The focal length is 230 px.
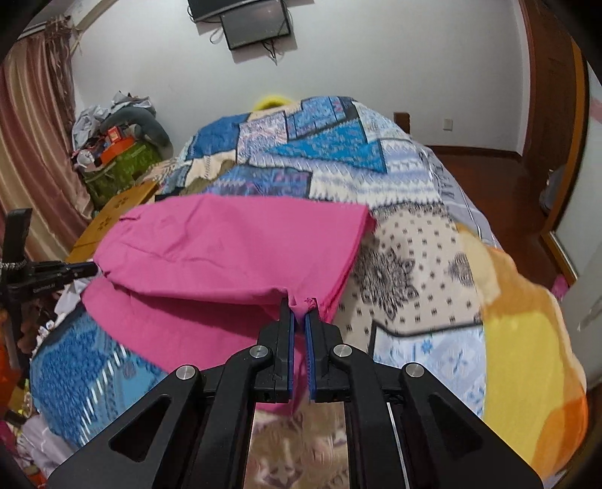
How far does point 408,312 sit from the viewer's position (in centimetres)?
22.3

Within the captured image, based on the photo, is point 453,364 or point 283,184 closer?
point 453,364

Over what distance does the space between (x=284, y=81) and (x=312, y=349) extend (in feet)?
5.316

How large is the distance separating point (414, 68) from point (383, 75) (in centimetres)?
24.8

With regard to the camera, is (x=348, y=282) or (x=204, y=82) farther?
(x=204, y=82)

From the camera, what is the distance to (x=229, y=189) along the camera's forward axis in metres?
0.390

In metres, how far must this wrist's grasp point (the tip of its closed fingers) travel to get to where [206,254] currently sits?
0.118

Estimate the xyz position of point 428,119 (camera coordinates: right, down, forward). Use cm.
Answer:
(98.5, -95.5, 129.9)

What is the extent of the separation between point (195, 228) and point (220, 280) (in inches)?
3.61

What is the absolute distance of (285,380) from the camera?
0.068 m

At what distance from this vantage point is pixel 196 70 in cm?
114.5

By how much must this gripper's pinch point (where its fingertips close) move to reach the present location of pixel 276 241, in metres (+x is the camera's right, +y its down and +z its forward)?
(-0.017, -0.044, 0.084)

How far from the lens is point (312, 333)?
0.297 ft

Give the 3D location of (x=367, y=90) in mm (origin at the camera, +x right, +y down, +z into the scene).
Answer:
(486, -1060, 1228)

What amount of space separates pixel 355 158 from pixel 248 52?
132.8cm

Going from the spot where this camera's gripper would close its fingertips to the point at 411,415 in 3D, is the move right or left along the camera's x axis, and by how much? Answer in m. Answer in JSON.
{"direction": "right", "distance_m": 0.033}

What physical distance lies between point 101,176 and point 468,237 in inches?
79.36

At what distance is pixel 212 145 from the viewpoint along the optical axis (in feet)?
2.388

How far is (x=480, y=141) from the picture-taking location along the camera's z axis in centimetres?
131.3

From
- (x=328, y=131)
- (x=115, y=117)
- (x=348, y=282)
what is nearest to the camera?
(x=348, y=282)

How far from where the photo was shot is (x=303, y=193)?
377 millimetres

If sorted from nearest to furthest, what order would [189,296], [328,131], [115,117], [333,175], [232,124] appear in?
1. [189,296]
2. [333,175]
3. [328,131]
4. [232,124]
5. [115,117]

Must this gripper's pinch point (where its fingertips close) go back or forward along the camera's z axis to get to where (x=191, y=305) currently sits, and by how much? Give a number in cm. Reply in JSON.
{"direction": "forward", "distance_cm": 4.4}

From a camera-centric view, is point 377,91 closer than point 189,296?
No

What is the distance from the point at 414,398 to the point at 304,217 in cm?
20.6

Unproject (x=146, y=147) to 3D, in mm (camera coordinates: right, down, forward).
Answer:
(-1155, -799, 1424)

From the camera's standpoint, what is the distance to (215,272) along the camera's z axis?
0.185 meters
